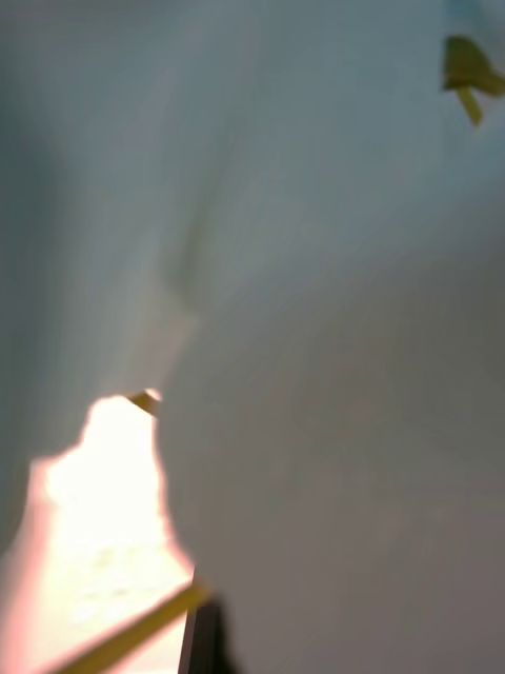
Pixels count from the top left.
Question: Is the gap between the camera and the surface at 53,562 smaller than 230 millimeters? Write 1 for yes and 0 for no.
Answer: 0

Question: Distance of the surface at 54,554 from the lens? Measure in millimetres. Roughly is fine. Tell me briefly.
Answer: About 376 millimeters from the camera.

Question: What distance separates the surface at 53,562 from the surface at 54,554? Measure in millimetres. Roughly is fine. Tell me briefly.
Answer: They're about 7 millimeters apart.

